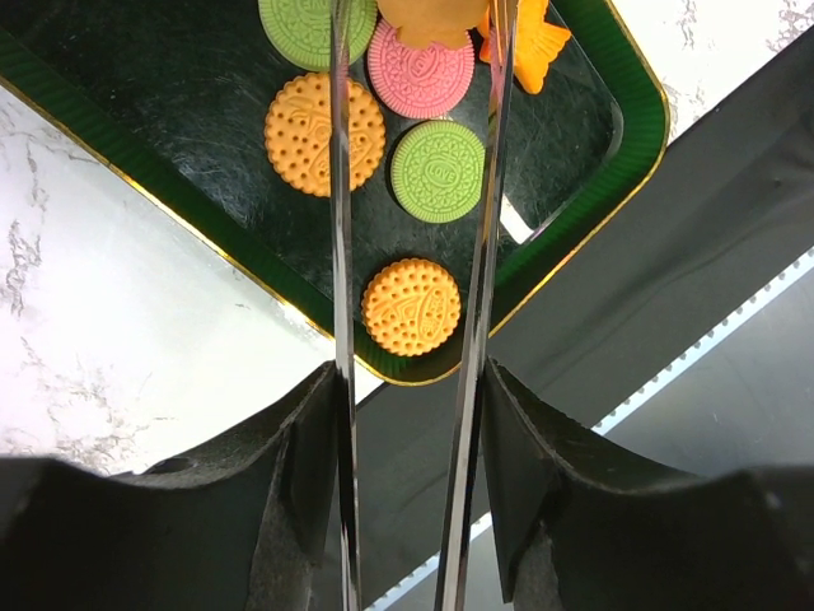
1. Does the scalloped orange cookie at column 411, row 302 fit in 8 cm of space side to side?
Yes
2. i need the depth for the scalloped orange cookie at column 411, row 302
Roughly 9.3 in.
